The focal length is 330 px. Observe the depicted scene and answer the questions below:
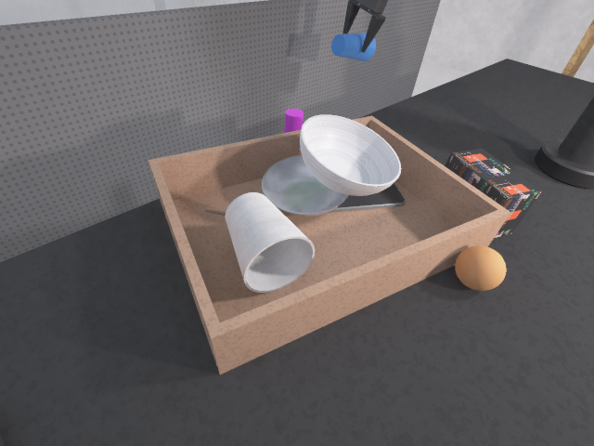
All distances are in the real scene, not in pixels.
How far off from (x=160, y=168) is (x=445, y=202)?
0.42 m

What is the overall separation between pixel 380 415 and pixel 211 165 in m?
0.40

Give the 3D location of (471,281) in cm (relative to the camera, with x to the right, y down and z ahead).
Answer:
(21.4, 7.1, 40.0)

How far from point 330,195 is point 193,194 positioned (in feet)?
0.72

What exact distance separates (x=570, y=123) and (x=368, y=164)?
67.4 cm

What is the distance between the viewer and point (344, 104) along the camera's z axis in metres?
1.26

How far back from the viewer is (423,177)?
1.735 ft

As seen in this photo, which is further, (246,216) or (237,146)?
(237,146)

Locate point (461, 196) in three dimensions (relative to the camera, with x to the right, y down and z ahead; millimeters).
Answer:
(240, -38, 475)

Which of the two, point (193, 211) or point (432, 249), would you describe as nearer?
point (432, 249)

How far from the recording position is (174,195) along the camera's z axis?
1.674 feet

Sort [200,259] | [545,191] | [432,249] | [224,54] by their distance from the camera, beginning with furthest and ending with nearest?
[224,54]
[545,191]
[200,259]
[432,249]

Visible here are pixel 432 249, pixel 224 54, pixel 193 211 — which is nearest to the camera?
pixel 432 249

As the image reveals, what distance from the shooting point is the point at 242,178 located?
55.2 cm

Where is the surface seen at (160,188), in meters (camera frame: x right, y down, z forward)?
(-0.177, -0.045, 0.421)

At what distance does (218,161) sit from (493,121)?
2.277 ft

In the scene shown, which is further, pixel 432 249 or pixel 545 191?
pixel 545 191

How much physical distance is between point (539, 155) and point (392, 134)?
1.097 feet

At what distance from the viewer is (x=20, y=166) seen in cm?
65.9

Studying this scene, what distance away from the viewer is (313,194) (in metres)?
0.53

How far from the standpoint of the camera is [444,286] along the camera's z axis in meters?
0.43

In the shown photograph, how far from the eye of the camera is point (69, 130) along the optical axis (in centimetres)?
68.1

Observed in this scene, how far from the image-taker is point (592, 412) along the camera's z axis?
1.064 feet
